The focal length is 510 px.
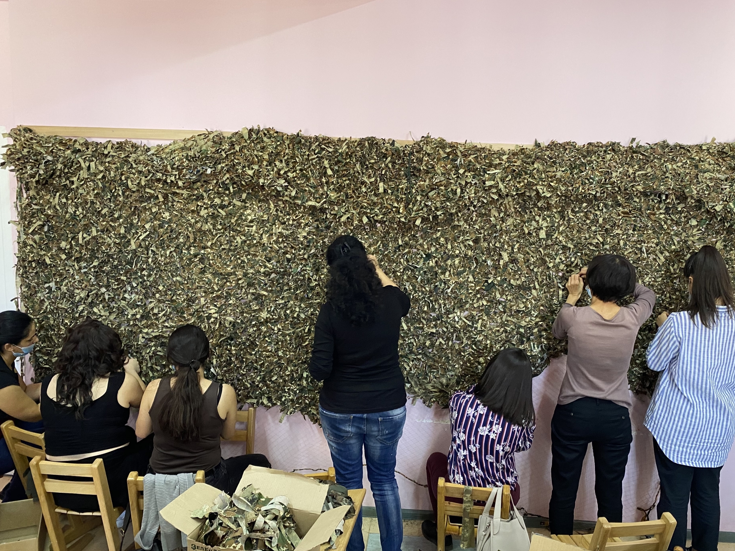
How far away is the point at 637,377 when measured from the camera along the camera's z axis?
7.95 feet

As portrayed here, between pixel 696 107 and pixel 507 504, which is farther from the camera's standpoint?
pixel 696 107

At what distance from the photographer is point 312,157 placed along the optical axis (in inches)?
93.0

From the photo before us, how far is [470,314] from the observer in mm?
2417

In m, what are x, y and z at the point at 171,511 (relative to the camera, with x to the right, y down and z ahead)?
(-0.48, 0.58, 1.26)

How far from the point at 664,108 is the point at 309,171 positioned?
1655 millimetres

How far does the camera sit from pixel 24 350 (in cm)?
241

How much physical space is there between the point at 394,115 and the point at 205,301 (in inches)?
49.5

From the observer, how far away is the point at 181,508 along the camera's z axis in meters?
1.28

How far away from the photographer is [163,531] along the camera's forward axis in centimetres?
198

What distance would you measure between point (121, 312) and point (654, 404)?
254 centimetres

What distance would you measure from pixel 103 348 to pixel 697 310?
2.54 m

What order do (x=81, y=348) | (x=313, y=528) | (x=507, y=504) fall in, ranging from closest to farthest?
1. (x=313, y=528)
2. (x=507, y=504)
3. (x=81, y=348)

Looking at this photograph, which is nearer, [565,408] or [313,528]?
[313,528]

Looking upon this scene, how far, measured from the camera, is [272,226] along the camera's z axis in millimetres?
2414

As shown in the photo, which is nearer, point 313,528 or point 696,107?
point 313,528

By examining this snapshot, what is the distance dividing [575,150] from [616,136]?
214mm

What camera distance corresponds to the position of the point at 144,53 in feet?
8.06

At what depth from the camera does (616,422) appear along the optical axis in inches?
86.0

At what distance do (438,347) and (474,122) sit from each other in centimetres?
107

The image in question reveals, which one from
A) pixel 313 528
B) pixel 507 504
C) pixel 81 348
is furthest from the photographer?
pixel 81 348

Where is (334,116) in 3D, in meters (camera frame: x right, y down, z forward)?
(-0.15, -0.74, 2.41)

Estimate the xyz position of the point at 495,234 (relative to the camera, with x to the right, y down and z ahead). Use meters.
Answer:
(0.60, -0.19, 2.36)
